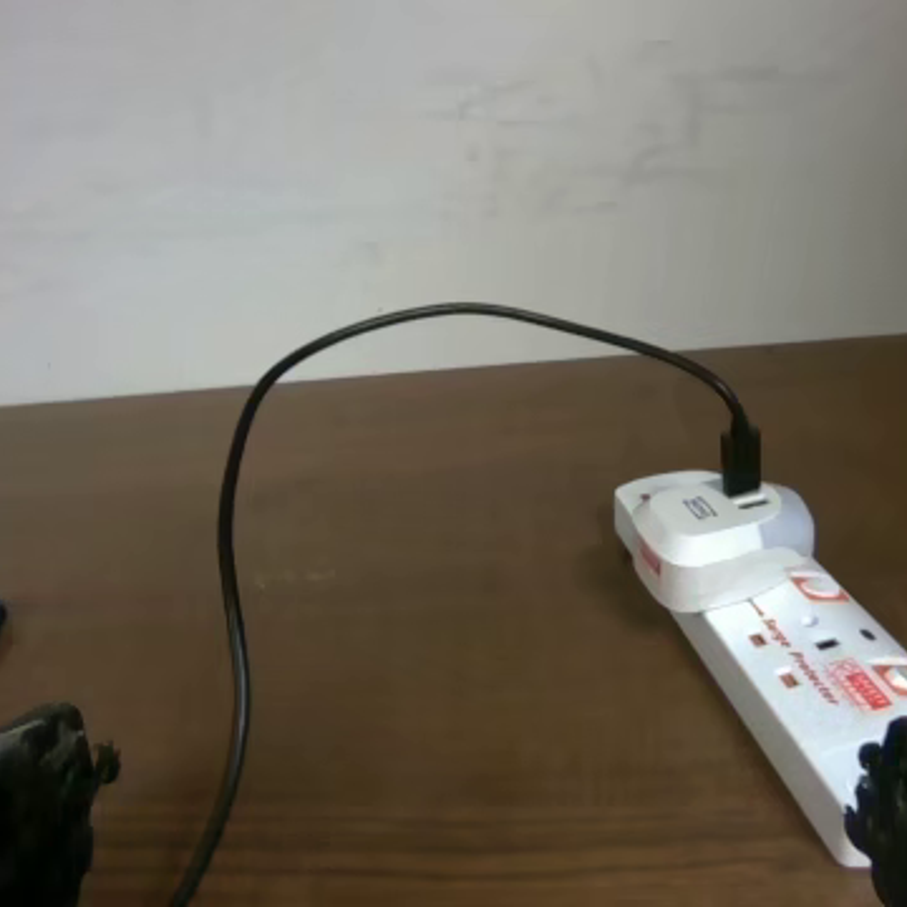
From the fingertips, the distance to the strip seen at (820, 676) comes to 22.9 cm.
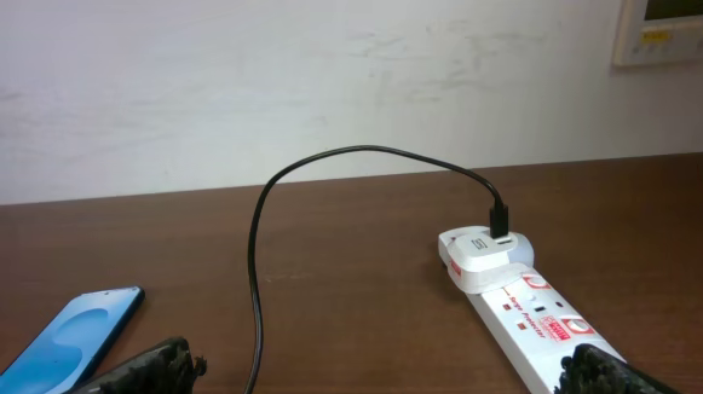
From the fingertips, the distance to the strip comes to 22.7 cm.
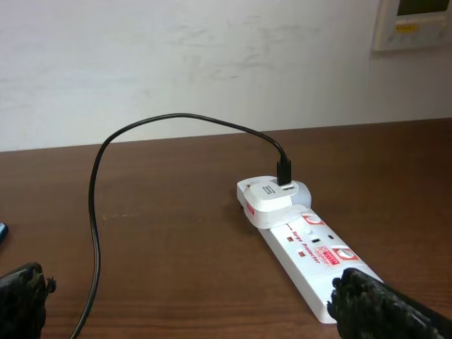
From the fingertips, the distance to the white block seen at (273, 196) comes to 23.9 cm.
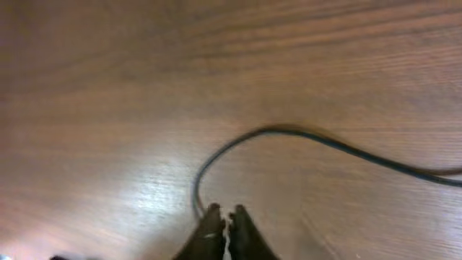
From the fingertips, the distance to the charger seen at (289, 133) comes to 13.2 cm.
